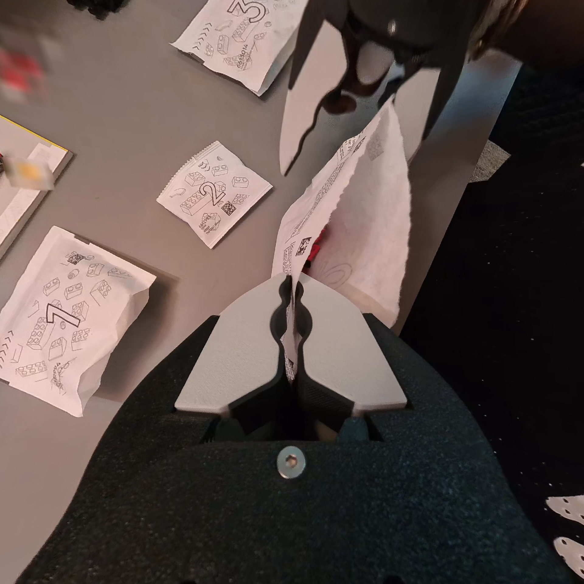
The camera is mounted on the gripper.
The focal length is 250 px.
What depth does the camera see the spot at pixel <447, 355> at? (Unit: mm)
233 millimetres
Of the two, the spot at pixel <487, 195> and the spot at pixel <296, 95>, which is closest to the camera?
The spot at pixel <296, 95>
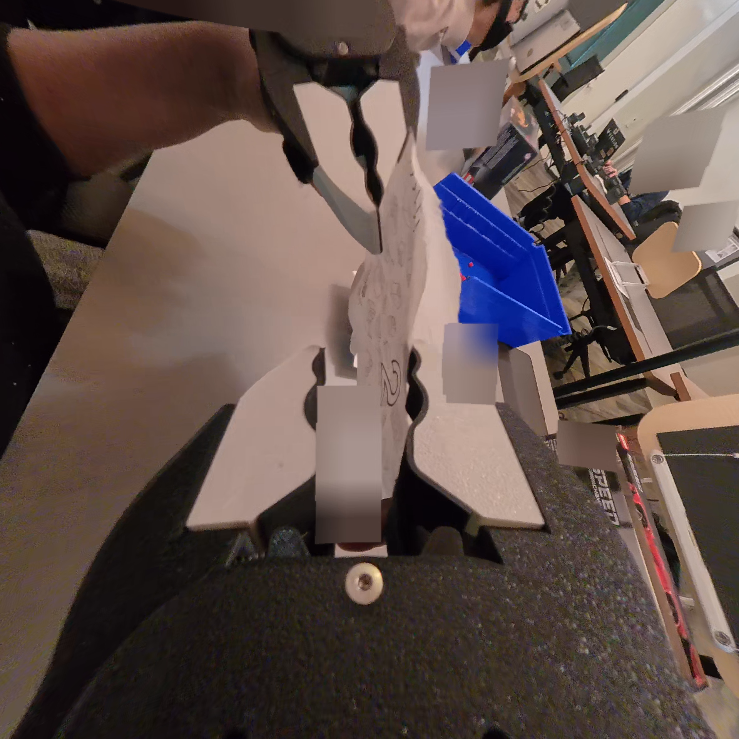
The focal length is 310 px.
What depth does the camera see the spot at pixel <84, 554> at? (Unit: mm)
195 millimetres
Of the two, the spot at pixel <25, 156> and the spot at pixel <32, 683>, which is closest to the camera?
The spot at pixel <32, 683>
